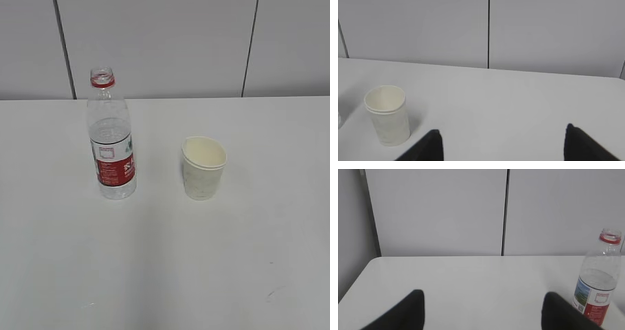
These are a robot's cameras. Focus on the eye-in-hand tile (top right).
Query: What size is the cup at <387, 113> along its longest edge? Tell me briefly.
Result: 0.107 m end to end.
